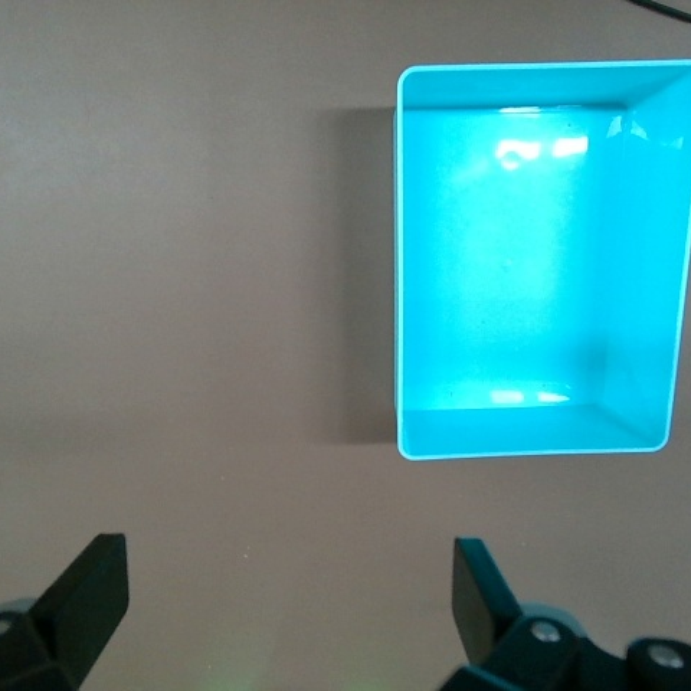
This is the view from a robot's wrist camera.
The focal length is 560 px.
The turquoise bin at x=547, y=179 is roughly 24.9 cm across.
